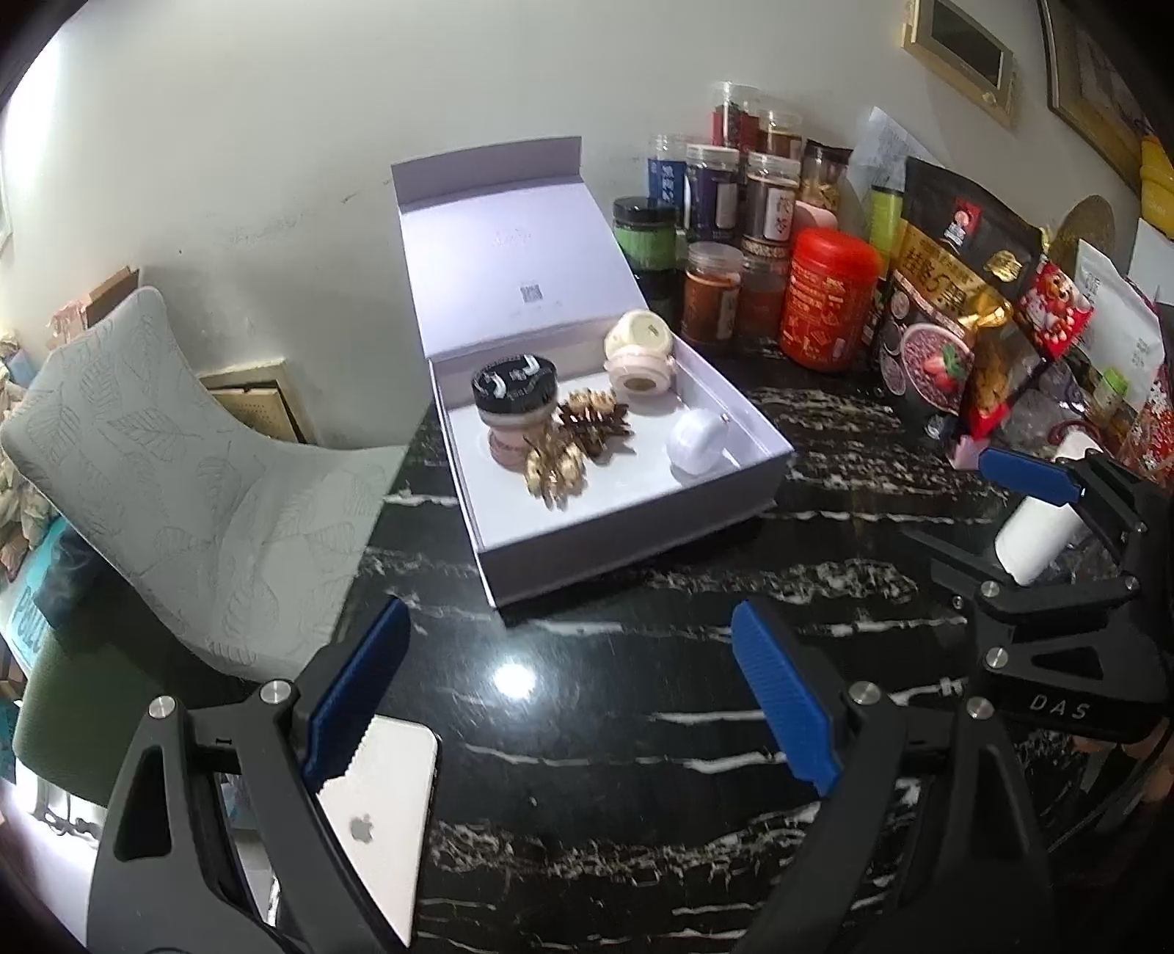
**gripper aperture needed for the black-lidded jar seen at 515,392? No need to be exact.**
Looks like 2 inches.

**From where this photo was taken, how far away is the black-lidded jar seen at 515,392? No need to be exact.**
The depth is 13 inches.

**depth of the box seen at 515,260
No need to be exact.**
Looks like 17 inches.

